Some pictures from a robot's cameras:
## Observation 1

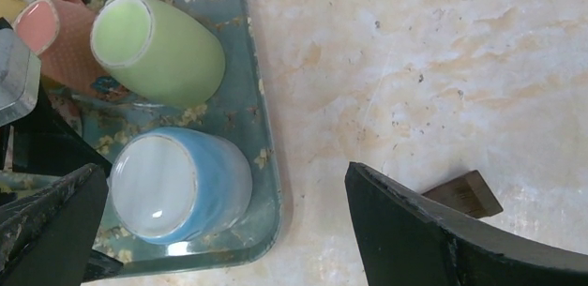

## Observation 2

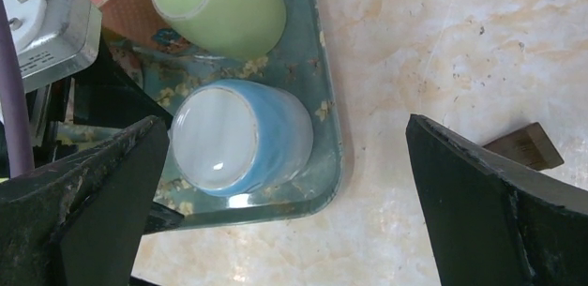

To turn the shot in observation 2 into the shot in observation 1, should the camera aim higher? yes
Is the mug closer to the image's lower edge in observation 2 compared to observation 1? no
